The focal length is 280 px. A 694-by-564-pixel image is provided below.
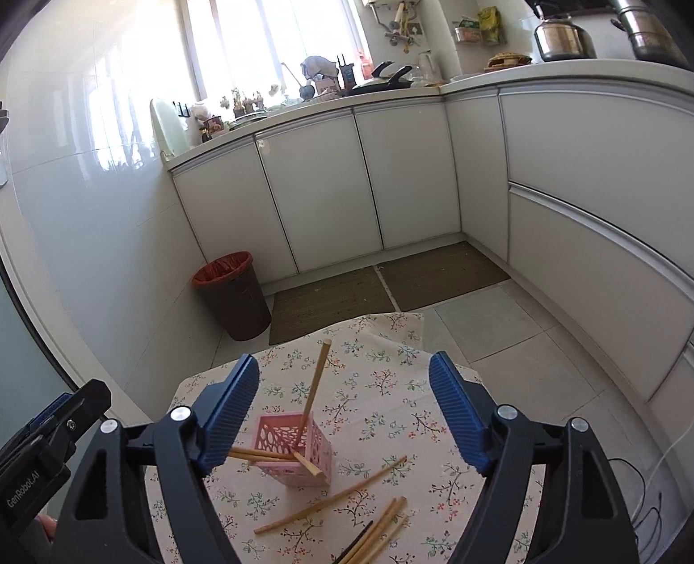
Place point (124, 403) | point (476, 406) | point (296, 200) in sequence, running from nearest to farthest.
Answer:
point (476, 406)
point (124, 403)
point (296, 200)

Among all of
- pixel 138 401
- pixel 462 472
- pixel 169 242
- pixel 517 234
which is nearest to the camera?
pixel 462 472

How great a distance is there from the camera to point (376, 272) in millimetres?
1253

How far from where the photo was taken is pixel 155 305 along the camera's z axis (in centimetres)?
71.3

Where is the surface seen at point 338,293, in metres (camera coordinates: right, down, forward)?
(-0.038, 0.050, 1.177)

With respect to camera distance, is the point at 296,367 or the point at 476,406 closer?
the point at 476,406

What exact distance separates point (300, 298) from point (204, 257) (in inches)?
18.94

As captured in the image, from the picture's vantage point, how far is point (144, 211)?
0.726 m

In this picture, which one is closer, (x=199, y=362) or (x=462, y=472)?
(x=462, y=472)

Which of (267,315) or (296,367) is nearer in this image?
(296,367)

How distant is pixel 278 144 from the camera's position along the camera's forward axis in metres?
0.952

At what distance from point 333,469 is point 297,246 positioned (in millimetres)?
976

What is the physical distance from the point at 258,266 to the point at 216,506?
1030 millimetres

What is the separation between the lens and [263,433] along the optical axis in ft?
0.978

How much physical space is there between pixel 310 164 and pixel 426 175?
48.7 cm

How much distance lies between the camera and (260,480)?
0.313m

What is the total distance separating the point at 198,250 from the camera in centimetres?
108.6

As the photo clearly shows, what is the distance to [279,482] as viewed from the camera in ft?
1.010

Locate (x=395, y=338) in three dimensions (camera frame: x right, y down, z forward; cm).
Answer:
(10.3, 12.2, 57.6)

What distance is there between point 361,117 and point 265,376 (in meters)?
0.966

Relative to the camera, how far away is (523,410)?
1.720 feet

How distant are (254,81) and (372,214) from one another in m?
1.156

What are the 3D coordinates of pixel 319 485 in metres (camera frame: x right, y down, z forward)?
(-0.036, 0.271, 0.293)
